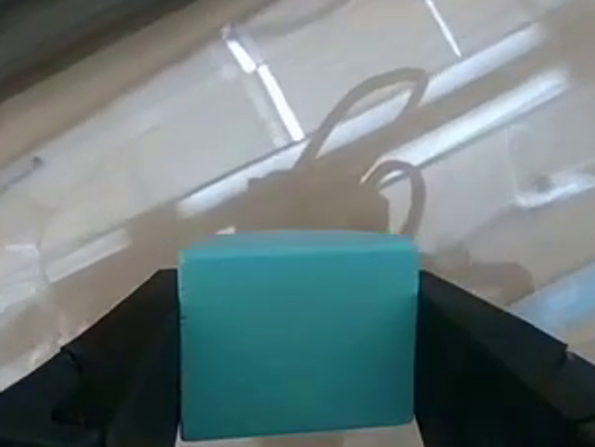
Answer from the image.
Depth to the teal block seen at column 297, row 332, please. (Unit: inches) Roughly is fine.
4 inches
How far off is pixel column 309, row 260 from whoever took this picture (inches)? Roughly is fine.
4 inches
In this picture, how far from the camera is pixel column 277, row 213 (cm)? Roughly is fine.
15 centimeters
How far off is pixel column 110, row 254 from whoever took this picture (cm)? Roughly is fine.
15 centimeters
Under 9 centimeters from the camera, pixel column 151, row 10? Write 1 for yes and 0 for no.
0
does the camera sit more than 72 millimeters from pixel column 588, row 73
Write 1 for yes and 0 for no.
1
